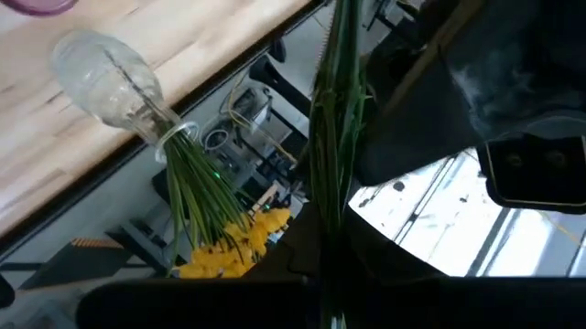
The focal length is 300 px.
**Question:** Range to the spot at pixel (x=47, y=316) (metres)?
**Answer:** Somewhere near 2.895 m.

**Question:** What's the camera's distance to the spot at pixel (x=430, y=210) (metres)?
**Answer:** I'd say 4.117 m.

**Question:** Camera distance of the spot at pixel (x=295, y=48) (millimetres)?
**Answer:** It's about 3353 mm away.

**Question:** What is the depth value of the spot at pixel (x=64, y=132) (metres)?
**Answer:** Maybe 0.339 m.

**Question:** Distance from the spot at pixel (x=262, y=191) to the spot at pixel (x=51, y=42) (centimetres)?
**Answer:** 316.4 cm

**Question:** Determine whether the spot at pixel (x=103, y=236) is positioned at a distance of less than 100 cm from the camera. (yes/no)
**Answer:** No.

